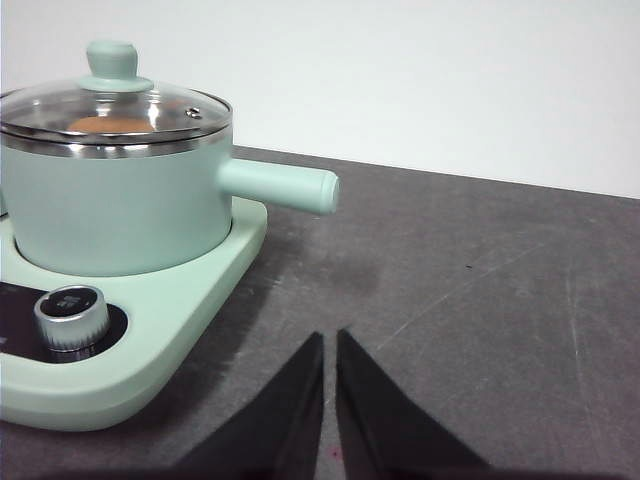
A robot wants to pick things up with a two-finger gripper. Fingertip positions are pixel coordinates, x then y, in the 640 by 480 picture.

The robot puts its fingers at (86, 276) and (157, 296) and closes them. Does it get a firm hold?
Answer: No

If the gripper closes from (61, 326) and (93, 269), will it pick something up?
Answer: No

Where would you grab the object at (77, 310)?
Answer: [[14, 340], [129, 313]]

